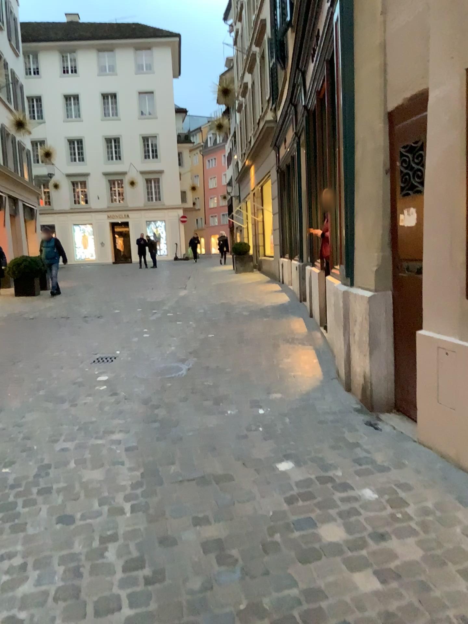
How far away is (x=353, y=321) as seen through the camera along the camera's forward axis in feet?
12.6

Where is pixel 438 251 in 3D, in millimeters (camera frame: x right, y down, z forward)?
(1034, -272, 2605)

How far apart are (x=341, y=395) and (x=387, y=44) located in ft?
8.00

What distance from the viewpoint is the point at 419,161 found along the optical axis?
303 centimetres

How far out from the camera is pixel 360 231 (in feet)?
12.1

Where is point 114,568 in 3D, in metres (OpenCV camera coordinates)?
(-0.46, 1.03, 2.03)

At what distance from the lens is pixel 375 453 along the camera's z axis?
287cm

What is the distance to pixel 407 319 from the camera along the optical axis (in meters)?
3.18

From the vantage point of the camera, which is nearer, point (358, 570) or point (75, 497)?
point (358, 570)

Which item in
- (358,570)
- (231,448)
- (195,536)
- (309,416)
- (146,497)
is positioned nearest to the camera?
(358,570)

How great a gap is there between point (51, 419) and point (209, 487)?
181 cm

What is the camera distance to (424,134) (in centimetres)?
288

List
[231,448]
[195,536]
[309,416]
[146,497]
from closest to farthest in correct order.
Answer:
[195,536] < [146,497] < [231,448] < [309,416]

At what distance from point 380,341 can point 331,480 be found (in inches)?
45.7

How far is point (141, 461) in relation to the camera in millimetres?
3041

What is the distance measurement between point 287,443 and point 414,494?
892 mm

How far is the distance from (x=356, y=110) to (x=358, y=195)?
22.6 inches

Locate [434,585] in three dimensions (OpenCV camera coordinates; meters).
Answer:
(0.69, 0.96, 1.79)

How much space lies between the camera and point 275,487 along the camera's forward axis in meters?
2.58

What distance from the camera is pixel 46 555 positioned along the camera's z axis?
2.15m

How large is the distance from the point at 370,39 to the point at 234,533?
3054 mm

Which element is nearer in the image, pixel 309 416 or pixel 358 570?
pixel 358 570
